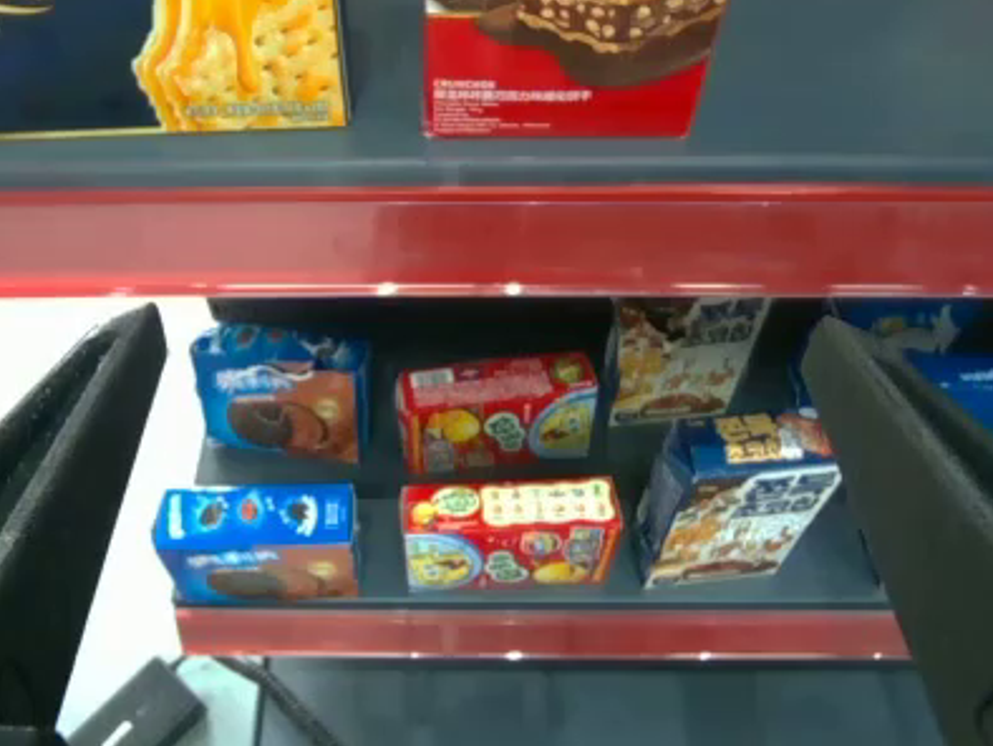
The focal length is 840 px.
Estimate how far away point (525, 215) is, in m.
0.287
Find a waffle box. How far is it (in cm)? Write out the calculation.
Position in the image: (573, 8)
Opposite edges: (427, 31), (717, 31)
Span in pixels = 717 − 427 = 290 px
True span ≈ 9.0 cm
Depth = focal length × true span / span in pixels = 840 × 9.0 / 290 = 26.1 cm
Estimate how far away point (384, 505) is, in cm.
64.3
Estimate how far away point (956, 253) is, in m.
0.298
